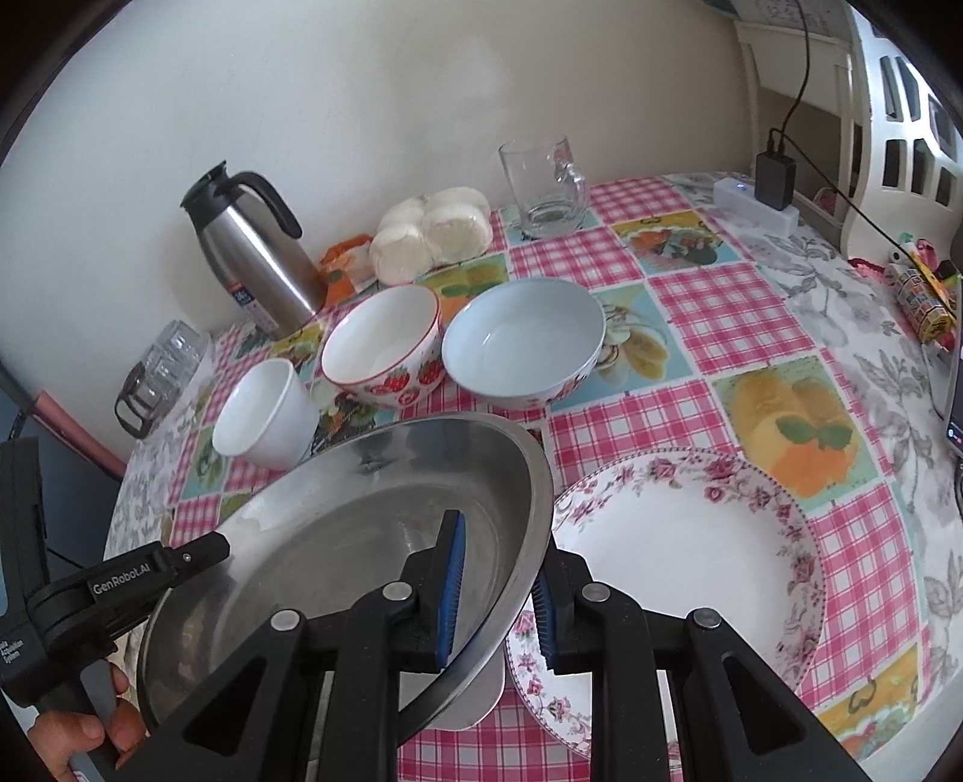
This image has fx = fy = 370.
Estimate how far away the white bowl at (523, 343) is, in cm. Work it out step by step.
Physical size ≈ 11.2 cm
Opposite edges: (442, 350), (603, 338)
Size in pixels = √((603 - 442)² + (350 - 338)²) = 161 px
Depth = focal length × physical size / size in pixels = 370 × 11.2 / 161 = 25.7 cm
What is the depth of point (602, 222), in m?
0.39
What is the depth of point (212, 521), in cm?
32.7
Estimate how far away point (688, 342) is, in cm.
26.0
